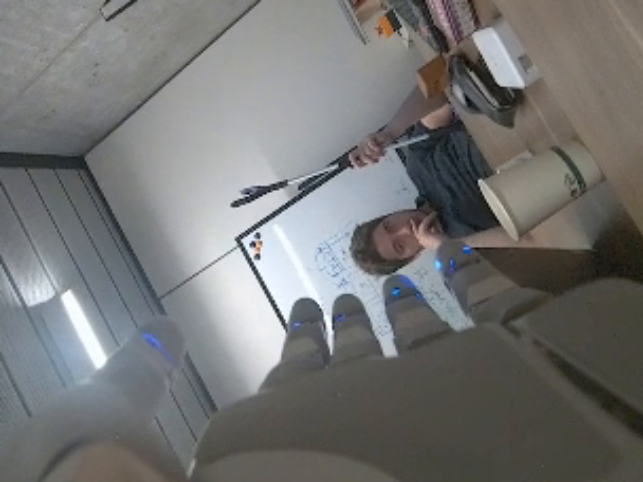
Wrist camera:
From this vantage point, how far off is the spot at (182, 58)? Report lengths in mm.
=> ~2285 mm.
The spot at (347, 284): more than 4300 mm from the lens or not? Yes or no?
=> No.
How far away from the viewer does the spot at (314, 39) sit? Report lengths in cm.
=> ~224.9 cm.
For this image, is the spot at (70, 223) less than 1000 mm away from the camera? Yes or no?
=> No.
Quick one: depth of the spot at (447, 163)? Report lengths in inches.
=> ~63.3 in.
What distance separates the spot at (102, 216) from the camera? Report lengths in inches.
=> ~94.0 in.
